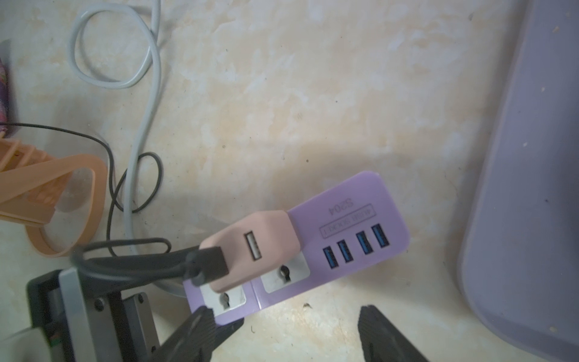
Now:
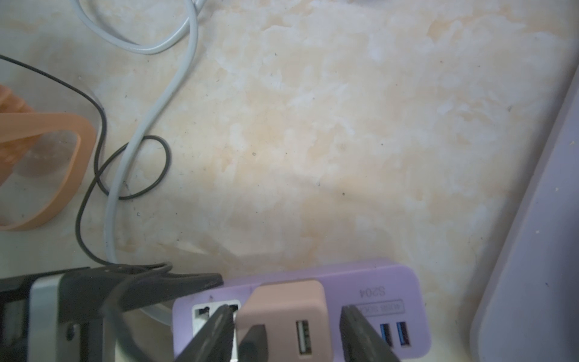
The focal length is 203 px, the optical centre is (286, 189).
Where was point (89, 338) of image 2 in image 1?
moved
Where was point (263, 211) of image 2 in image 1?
[239, 195]
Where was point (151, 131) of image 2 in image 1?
[143, 151]
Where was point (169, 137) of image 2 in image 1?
[157, 151]
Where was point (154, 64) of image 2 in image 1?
[136, 94]
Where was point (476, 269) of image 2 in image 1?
[459, 202]
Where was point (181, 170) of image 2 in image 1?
[170, 177]
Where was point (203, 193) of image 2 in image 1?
[190, 192]
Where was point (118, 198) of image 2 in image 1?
[131, 212]
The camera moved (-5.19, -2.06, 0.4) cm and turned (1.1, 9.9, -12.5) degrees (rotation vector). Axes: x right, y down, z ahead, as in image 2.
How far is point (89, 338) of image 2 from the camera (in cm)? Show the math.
In image 1: it moved, so can't triangulate
Depth: about 9.8 cm
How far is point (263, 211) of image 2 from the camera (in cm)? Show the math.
In image 1: (239, 195)
Lens distortion: small
Without the rotation = (239, 195) rotated by (-1.1, -9.9, 12.5) degrees = (200, 184)
Disparity in x = 200 - 263 = -63 px
Pixels from centre = 200 - 286 = -86 px
Depth = (focal length * move right - pixels from centre * move ahead) / disparity = (203 * (-5.19) - (-86) * 0.4) / (-63) = (-1053.57 - (-34.4)) / (-63) = -1019.17 / (-63) = 16.2 cm
